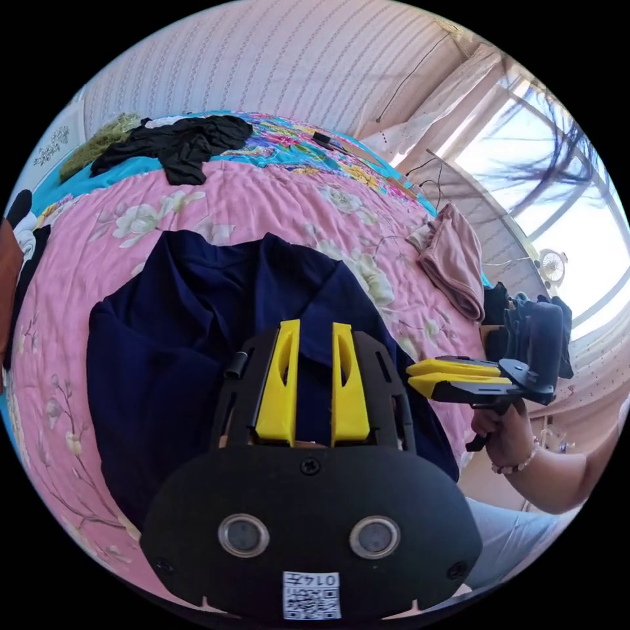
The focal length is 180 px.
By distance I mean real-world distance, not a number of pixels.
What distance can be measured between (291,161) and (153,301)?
69.1 cm

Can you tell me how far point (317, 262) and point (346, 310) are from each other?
94 mm

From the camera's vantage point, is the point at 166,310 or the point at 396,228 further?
the point at 396,228

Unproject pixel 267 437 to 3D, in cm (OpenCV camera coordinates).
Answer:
(-1.9, 4.4, 6.0)

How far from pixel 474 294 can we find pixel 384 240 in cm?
33.7

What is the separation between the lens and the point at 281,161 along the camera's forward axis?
0.52m

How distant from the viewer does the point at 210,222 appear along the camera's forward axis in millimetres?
274

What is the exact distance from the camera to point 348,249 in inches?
15.17

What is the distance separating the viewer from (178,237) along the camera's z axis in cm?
18.7

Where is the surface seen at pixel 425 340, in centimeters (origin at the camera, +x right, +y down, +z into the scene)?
(22.6, 4.0, 34.9)

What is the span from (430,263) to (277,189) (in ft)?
1.52

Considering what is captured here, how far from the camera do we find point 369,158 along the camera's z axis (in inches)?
40.36

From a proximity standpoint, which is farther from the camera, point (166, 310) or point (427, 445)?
point (427, 445)

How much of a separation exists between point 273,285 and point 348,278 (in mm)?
134

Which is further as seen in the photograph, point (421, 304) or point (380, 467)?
point (421, 304)

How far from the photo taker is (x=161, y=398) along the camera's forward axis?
0.484 feet

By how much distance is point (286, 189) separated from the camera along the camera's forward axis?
392mm

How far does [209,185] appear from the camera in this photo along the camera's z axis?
1.014ft

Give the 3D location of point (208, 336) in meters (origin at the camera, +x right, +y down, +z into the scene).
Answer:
(-0.134, 0.019, 0.201)

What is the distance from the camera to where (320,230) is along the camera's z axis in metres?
0.37

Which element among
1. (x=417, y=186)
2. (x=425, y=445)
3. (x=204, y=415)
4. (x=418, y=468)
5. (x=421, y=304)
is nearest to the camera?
(x=418, y=468)

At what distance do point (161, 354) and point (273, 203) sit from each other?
1.167 ft

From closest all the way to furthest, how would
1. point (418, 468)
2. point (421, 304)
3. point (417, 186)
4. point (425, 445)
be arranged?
1. point (418, 468)
2. point (425, 445)
3. point (421, 304)
4. point (417, 186)
